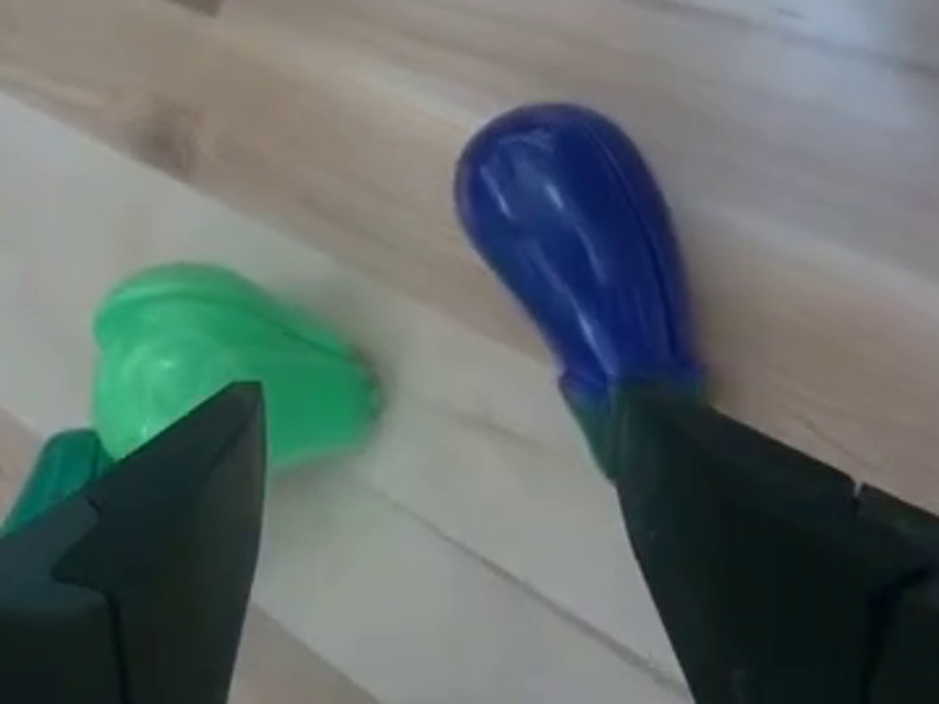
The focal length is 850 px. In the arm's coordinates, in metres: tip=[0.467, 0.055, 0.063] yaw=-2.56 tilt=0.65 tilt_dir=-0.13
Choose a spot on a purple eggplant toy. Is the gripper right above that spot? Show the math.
Purple eggplant toy: at (576, 273)
Spot straight below the gripper: (555, 379)
Gap right in the image ≈ 0.005 m
Gap up in the image ≈ 0.019 m
Image right, in the arm's axes = (cos(yaw), sin(yaw)) = (cos(-2.56), sin(-2.56)) = (-0.836, -0.549)
Image up, in the arm's axes = (-sin(yaw), cos(yaw)) = (0.549, -0.836)
Move = gap right × image right + gap up × image up = 0.005 × (-0.836, -0.549) + 0.019 × (0.549, -0.836) = (0.006, -0.019) m
New position = tip + move = (0.467, 0.055) + (0.006, -0.019) = (0.473, 0.036) m
Length of the move = √(0.006² + (-0.019)²) = 0.01992 m
Lined up (within 0.02 m)? 0.01992 < 0.02, so yes
